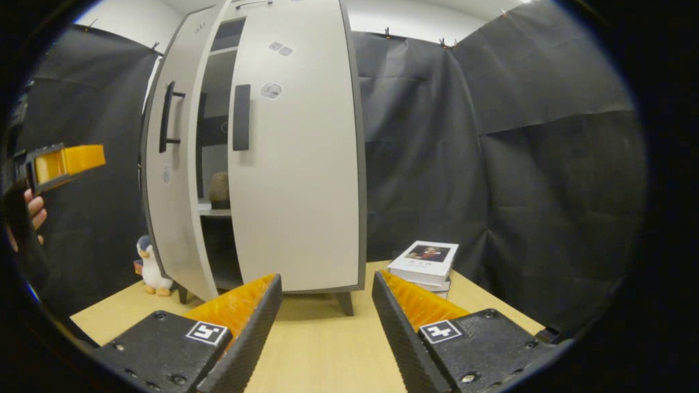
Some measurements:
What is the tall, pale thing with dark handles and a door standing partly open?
It is a cabinet with light-coloured doors and dark edges.

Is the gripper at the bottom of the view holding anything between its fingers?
No, nothing

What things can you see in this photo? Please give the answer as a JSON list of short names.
["cabinet", "penguin toy", "stacked books", "wooden table", "black curtains", "gripper fingers", "hand", "orange and black gripper at the left"]

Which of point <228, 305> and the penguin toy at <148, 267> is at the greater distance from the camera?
The penguin toy at <148, 267>.

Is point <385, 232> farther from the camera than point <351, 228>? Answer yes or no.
Yes.

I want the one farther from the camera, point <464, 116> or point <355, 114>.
Point <464, 116>.

